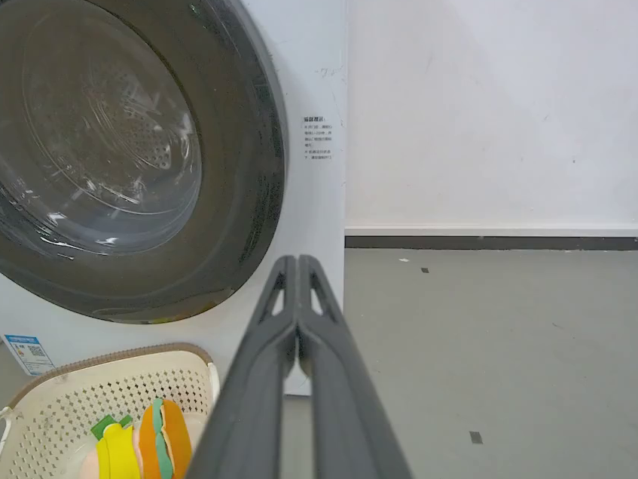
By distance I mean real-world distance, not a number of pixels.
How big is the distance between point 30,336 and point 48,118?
15.53 inches

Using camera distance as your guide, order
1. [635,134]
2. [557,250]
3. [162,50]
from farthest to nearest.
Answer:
[557,250]
[635,134]
[162,50]

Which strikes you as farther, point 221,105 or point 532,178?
point 532,178

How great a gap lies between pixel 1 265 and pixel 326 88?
1.644ft

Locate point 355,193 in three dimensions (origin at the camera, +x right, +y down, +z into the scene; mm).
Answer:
(96, -121, 994)

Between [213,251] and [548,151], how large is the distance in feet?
2.784

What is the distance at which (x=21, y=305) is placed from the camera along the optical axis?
0.560 metres

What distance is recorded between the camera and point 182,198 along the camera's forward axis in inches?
18.81

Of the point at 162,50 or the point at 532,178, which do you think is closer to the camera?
the point at 162,50

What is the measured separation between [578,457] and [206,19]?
754 millimetres

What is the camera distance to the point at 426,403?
0.653 metres

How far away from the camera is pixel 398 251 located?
3.522 feet

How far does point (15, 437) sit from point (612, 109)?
4.165ft

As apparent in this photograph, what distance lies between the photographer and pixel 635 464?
21.66 inches

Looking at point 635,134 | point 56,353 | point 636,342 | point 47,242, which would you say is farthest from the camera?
point 635,134

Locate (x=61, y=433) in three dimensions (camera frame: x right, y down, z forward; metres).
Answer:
(-0.410, 0.309, 0.542)

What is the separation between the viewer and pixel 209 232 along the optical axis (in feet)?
1.370

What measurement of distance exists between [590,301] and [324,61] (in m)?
0.851

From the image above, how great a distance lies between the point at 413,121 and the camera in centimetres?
88.6

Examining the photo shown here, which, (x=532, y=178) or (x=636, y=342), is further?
(x=532, y=178)

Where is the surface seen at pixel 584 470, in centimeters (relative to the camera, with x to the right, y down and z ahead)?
(39.0, 33.9, 54.6)

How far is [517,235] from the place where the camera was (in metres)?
1.022

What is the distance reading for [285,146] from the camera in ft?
1.170
